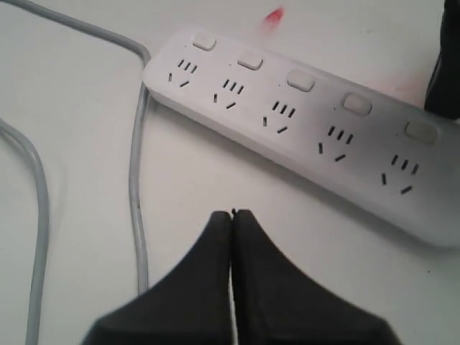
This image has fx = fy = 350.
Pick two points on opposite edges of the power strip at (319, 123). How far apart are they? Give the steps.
Physical span: about 7.4 cm
Edges: (294, 171), (343, 79)
Apparent span = sqrt((343 - 294)^2 + (171 - 79)^2) = 104 px
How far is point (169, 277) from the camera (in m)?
0.075
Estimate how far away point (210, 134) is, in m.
0.275
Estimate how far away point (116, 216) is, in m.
0.262
